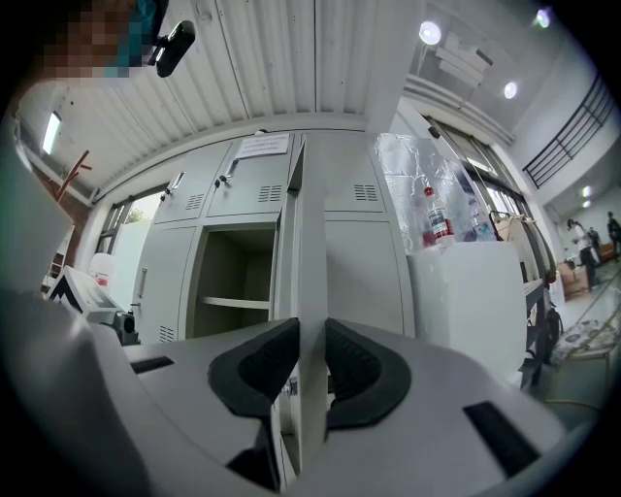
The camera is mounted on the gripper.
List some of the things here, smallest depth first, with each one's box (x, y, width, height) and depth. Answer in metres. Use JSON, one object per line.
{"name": "white cabinet", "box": [326, 221, 78, 113], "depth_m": 0.322}
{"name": "clear plastic bottle", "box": [424, 187, 30, 58], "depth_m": 0.352}
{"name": "white cabinet", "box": [310, 133, 74, 80], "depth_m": 0.429}
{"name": "white cabinet", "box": [207, 133, 88, 83], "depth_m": 0.436}
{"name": "white cabinet", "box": [154, 142, 77, 81], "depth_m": 0.452}
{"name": "white paper sign", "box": [235, 133, 54, 26], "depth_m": 0.517}

